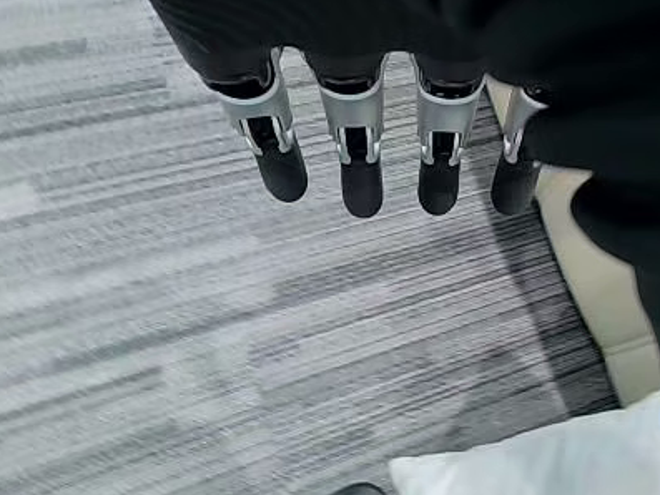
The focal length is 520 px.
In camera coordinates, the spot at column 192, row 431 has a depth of 0.571 m.
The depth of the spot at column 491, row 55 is 0.066 m.
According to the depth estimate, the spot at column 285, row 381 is 0.591 m from the camera.
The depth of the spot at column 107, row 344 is 0.604 m.
